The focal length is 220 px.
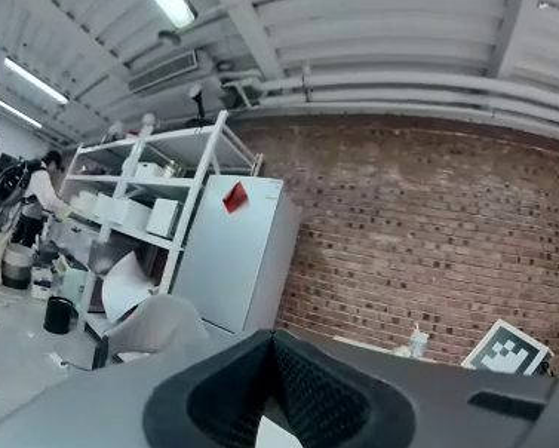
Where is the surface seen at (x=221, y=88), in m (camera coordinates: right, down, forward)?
(-0.560, -1.340, 1.966)

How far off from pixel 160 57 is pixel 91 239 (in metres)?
2.094

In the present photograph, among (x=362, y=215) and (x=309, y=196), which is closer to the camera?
(x=362, y=215)

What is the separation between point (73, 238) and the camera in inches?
64.39

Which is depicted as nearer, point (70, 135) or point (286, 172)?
point (286, 172)

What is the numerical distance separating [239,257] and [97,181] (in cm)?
212.2

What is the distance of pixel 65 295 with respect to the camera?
1.468 metres

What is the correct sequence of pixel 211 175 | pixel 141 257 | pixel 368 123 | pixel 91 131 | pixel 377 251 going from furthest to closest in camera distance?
pixel 91 131 → pixel 141 257 → pixel 368 123 → pixel 377 251 → pixel 211 175

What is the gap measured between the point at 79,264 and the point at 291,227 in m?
2.018

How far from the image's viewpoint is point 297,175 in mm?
1902

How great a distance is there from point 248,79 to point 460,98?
5.834ft

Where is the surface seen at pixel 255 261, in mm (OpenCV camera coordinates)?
(-121, 194, 1133)

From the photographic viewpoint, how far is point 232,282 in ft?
3.746

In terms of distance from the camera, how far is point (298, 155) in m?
1.956

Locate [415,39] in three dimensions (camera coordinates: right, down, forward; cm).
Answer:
(108.3, -143.8, 131.1)

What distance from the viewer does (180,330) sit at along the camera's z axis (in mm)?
939

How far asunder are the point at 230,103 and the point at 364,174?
1.558 meters

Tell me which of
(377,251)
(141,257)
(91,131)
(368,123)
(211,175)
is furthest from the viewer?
(91,131)

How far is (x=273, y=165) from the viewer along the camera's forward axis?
201.5cm

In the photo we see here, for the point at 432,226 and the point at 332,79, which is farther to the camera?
the point at 332,79

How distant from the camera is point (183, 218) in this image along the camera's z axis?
51.81 inches

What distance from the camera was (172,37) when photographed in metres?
1.345

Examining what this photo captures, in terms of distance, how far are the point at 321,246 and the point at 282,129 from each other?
1.216 metres
